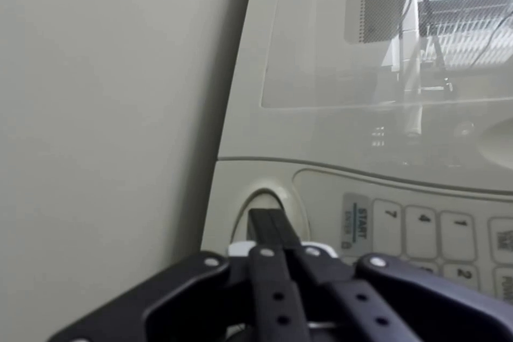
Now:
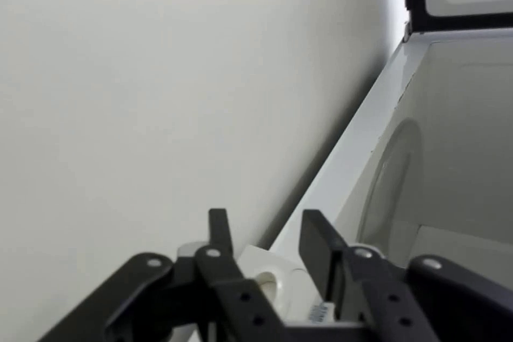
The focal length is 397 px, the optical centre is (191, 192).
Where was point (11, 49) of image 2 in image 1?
out of view
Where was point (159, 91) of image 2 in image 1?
out of view
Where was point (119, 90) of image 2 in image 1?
out of view
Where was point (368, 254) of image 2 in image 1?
on the gripper
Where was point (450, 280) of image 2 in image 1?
on the gripper
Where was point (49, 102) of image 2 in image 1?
out of view
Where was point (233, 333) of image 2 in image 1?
on the gripper
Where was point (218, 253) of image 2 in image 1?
on the gripper
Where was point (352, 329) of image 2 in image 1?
on the gripper
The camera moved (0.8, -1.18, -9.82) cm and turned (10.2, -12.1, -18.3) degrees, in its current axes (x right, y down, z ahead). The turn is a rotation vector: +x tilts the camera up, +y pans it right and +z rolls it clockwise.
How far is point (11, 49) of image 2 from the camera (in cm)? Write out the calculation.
Match in image 1: out of view, so can't triangulate
Depth ≈ 14.5 cm
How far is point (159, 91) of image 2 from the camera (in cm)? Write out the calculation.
Match in image 1: out of view, so can't triangulate
Depth ≈ 20.8 cm
